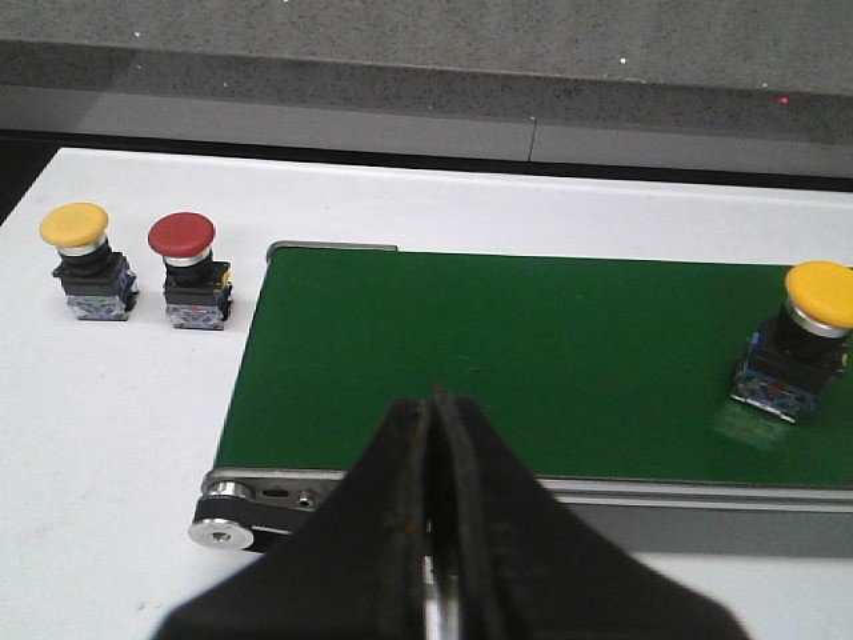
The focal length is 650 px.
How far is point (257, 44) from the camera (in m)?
0.523
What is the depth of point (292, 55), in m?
0.514
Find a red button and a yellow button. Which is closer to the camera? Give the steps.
Red button: at (181, 234), depth: about 39.7 cm
Yellow button: at (819, 286), depth: about 30.3 cm
Comparison: 30.3 < 39.7
Closer: yellow button
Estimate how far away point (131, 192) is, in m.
0.540
